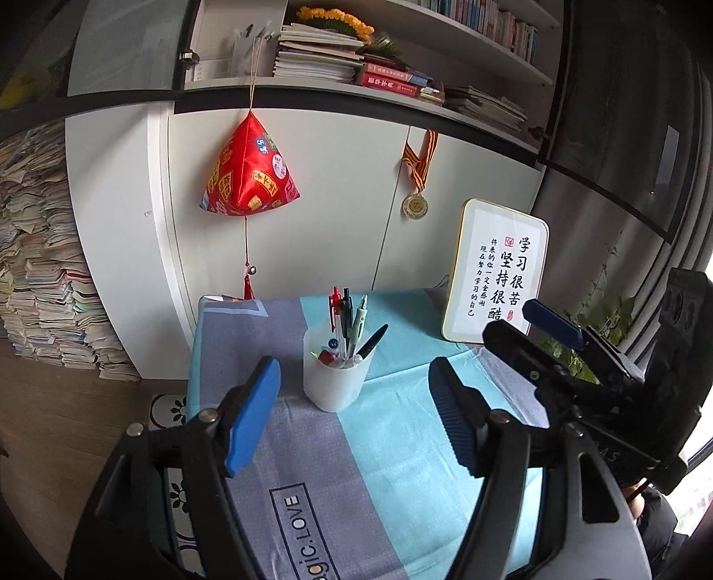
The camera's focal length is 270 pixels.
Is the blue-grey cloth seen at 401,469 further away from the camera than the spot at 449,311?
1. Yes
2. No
2
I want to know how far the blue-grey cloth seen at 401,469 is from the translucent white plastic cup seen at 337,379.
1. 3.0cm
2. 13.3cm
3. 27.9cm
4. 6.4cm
2
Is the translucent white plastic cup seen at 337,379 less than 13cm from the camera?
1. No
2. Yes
1
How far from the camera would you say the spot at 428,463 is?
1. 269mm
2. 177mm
1
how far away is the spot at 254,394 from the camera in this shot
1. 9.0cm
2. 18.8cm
1
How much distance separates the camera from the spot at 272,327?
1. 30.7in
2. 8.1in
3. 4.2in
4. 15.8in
4
